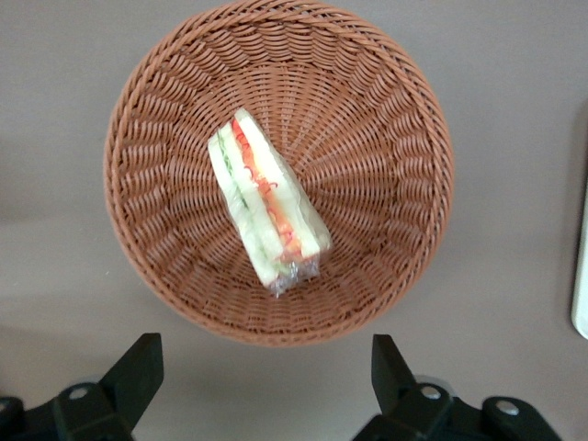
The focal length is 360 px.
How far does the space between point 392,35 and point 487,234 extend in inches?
8.45

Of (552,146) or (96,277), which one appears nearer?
(552,146)

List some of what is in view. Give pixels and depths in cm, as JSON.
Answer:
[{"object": "sandwich", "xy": [265, 207], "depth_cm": 25.3}, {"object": "basket", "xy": [386, 148], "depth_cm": 32.9}]

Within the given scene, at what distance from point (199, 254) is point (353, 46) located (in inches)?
9.29

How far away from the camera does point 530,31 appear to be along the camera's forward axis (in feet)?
1.026

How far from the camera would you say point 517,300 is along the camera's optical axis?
0.381 metres

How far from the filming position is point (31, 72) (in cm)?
32.8

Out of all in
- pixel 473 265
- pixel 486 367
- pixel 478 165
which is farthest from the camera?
pixel 486 367

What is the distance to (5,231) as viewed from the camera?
0.369 meters

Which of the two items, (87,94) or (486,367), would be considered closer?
(87,94)

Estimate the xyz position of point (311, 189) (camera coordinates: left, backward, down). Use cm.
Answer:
(-1.5, -33.8, -3.4)

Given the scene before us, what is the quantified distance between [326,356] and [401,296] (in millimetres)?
134

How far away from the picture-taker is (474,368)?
40.4 cm

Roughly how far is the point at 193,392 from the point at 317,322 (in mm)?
194

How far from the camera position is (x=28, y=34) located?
32.0cm

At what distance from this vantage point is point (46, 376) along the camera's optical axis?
416 millimetres

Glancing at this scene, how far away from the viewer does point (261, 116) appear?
322mm

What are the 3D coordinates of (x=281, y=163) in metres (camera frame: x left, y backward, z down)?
(0.011, -0.272, -0.047)
